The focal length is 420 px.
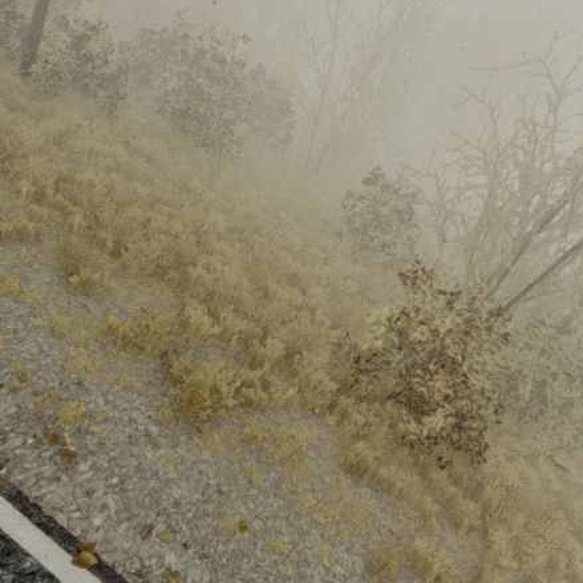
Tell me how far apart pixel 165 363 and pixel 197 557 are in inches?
97.1

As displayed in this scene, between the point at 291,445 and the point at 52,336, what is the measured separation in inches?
127

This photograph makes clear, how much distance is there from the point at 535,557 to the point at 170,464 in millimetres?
5203

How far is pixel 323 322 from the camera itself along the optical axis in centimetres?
878

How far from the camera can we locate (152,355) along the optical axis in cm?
596

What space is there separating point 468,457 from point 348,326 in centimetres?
344

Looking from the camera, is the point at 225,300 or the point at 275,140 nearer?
the point at 225,300

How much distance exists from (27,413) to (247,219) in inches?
277

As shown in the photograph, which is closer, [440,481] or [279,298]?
[440,481]

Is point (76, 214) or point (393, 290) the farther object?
point (393, 290)

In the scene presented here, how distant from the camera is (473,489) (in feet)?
23.0

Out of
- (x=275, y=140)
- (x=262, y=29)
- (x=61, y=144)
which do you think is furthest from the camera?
(x=262, y=29)

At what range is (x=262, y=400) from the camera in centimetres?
599

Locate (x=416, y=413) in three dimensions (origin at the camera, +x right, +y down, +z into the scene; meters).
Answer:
(2.08, 1.99, 7.03)

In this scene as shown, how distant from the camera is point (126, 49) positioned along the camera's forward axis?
50.2 ft

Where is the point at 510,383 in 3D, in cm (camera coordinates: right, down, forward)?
(430, 177, 816)

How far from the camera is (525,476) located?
7.47m

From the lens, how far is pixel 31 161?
8062 mm

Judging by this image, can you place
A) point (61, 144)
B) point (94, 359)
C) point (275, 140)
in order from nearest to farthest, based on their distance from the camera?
point (94, 359)
point (61, 144)
point (275, 140)

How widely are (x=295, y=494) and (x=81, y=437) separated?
2448 millimetres

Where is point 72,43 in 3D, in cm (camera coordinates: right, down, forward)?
(-618, -709, 1207)

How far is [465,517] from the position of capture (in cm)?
582

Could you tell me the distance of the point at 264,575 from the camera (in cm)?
431
